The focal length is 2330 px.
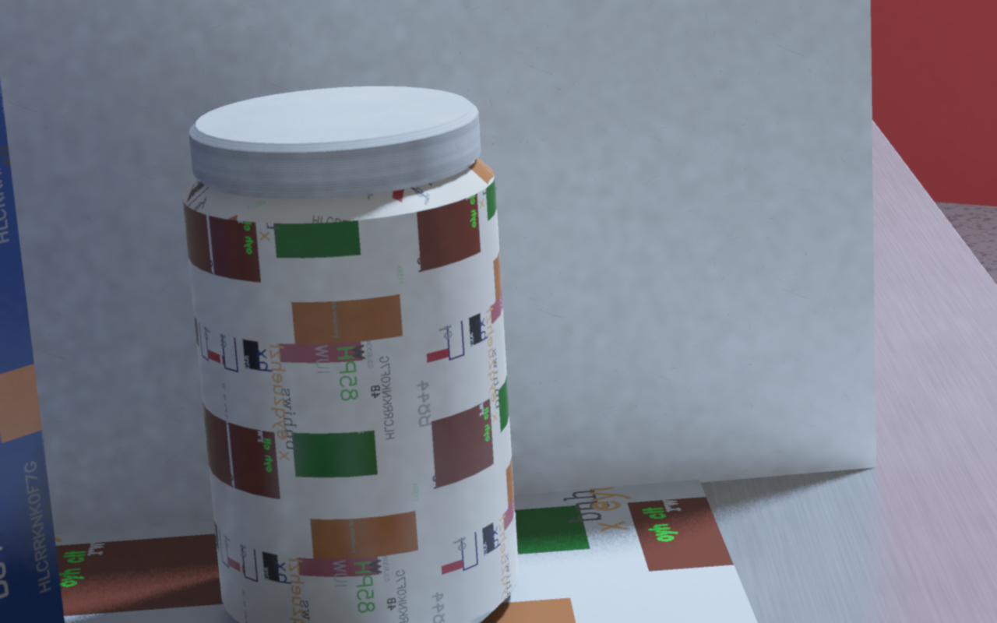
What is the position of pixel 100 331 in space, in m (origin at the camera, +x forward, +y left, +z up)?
(0.727, 0.124, -0.006)

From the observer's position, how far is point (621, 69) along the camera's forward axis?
2.359 feet

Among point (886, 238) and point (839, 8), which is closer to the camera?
point (839, 8)

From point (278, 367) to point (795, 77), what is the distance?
0.205 m

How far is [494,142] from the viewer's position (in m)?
0.722

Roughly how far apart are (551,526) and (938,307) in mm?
269

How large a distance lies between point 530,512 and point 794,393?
94 mm

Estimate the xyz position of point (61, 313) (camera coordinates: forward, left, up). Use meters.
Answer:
(0.724, 0.136, -0.001)

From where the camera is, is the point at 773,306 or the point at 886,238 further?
the point at 886,238

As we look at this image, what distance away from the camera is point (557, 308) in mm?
738

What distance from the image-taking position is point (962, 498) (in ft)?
2.402

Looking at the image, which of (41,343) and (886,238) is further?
(886,238)

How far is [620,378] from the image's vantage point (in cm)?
74.6

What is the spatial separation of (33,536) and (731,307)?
0.780ft

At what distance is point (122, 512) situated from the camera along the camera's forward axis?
0.744m

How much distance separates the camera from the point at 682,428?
0.753 m

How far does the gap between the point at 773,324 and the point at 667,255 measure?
42 millimetres

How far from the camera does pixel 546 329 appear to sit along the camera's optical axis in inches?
29.12

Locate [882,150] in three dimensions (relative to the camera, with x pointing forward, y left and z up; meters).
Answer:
(1.207, -0.199, 0.083)

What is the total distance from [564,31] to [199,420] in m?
0.168

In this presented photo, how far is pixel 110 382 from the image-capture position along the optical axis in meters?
0.732
